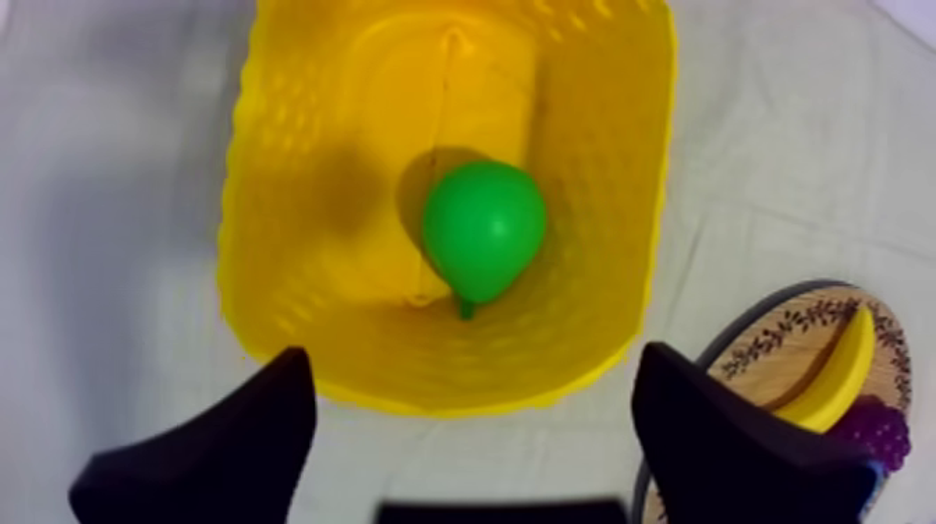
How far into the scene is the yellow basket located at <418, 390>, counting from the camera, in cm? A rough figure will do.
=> Approx. 23 centimetres
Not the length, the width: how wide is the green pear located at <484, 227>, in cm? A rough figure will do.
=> Approx. 7 centimetres
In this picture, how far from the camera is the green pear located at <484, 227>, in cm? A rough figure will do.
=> Approx. 27 centimetres
